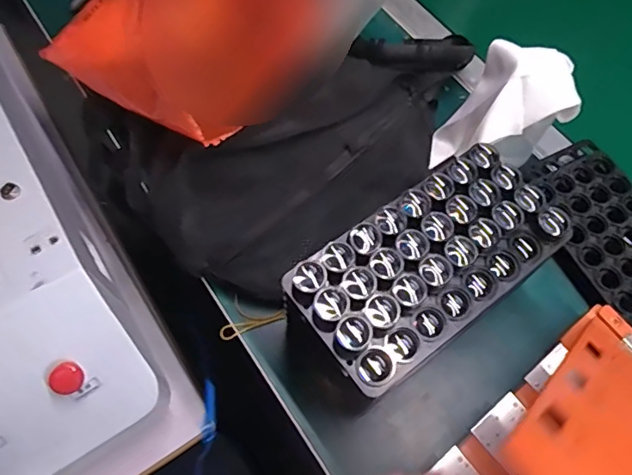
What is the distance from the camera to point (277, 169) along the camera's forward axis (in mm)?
482

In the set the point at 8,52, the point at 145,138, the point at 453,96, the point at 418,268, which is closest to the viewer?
the point at 418,268

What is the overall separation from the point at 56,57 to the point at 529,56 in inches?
18.81

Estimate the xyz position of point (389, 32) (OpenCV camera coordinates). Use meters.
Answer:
(0.088, -0.244, 0.609)

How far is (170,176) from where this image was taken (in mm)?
456

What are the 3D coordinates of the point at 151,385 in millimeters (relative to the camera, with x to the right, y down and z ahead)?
(-168, 152, 542)

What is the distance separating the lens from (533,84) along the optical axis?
0.42 meters

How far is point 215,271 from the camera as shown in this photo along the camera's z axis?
459mm

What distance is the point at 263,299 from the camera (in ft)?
1.52

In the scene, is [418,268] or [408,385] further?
[408,385]

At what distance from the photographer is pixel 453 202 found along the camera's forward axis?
37.3 centimetres

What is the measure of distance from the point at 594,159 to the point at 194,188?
38.2cm

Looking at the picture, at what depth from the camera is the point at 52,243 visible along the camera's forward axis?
1.636ft

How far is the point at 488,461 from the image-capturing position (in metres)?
0.38

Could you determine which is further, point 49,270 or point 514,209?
point 49,270

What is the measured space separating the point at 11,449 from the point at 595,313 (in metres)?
0.54

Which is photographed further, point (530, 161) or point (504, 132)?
point (530, 161)

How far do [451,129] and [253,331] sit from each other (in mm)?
269

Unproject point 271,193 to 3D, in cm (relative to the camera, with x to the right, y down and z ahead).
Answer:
(-4.1, -4.1, 48.0)

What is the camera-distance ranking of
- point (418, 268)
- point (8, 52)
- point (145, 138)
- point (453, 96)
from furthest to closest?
point (8, 52) → point (453, 96) → point (145, 138) → point (418, 268)

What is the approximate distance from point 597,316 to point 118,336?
0.43 m

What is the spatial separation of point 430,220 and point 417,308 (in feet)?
0.21

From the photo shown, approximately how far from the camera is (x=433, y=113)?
1.767ft
